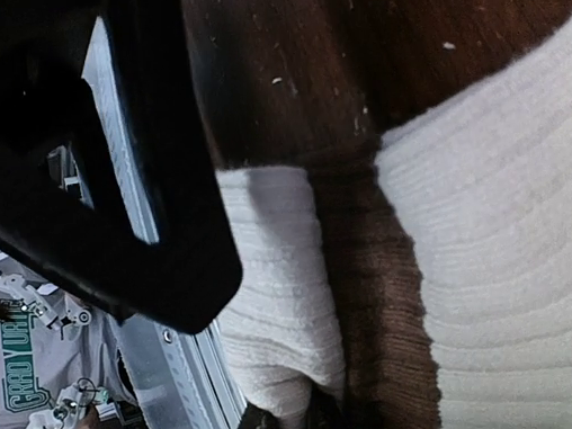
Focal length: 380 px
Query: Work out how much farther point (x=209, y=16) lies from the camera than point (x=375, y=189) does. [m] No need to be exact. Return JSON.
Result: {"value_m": 0.05}
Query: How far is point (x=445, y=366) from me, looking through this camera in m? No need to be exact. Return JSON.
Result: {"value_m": 0.07}
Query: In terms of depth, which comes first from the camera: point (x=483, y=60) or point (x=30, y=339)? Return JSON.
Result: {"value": "point (x=483, y=60)"}
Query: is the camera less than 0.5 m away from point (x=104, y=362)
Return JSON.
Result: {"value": false}
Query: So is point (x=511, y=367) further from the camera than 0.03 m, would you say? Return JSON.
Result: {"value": true}
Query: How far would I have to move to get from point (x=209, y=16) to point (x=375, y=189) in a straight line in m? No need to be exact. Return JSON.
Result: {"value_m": 0.09}
